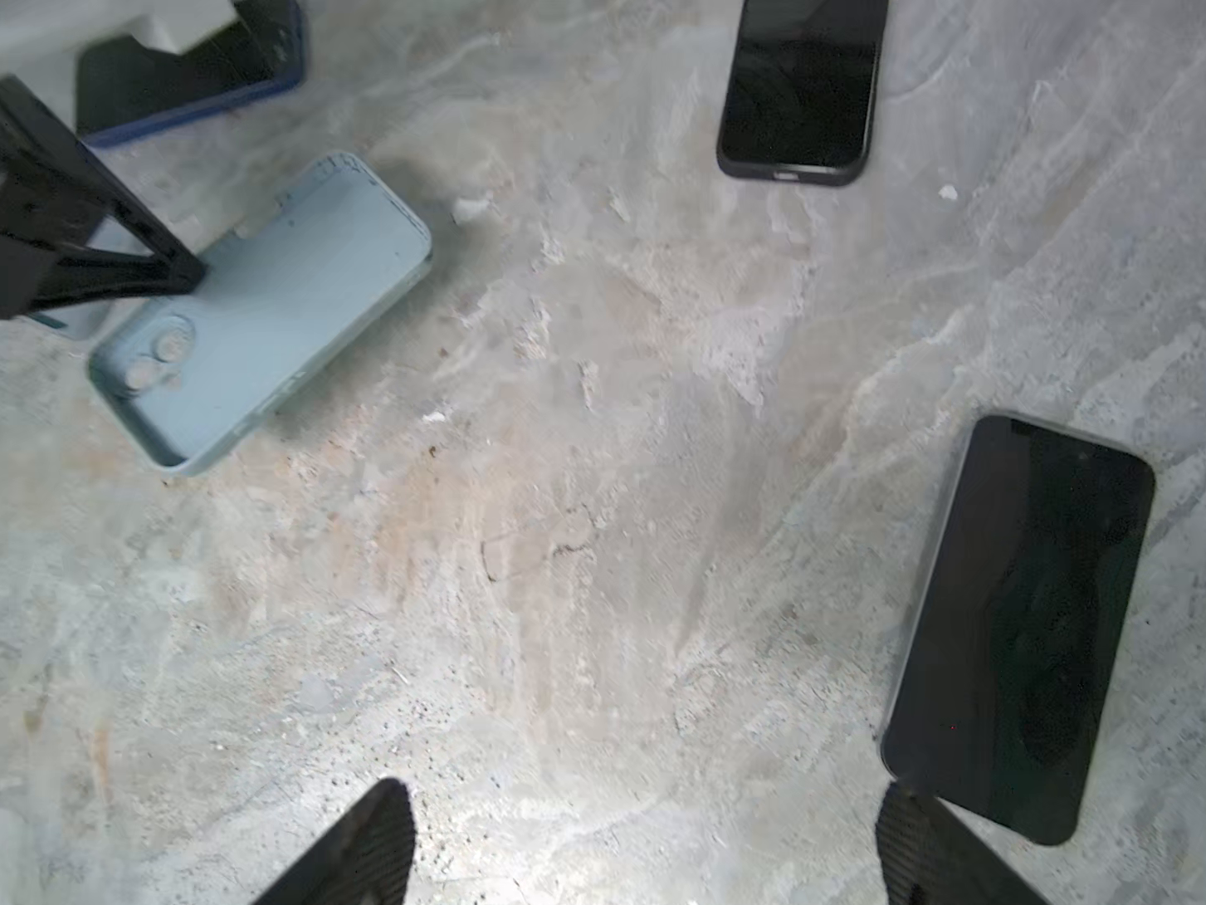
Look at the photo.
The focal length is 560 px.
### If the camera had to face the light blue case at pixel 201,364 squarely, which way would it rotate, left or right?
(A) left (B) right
A

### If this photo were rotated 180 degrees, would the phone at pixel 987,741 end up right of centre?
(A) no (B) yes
A

